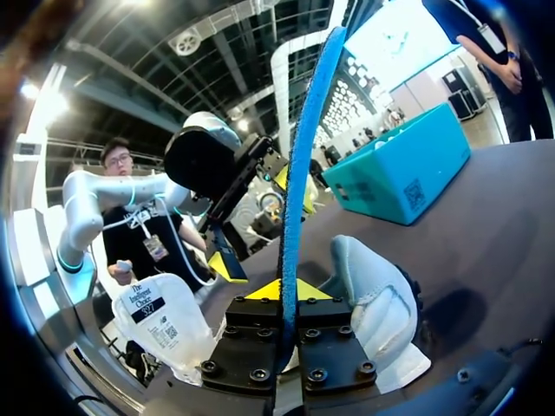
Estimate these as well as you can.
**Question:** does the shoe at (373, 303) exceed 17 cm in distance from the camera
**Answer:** nope

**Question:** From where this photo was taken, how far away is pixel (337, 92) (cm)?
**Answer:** 619.7 cm

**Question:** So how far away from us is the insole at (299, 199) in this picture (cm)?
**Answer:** 6.5 cm

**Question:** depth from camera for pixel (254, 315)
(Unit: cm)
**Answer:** 7.1 cm

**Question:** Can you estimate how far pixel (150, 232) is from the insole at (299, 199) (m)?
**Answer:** 0.969 m

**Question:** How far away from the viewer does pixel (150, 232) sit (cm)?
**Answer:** 72.2 cm

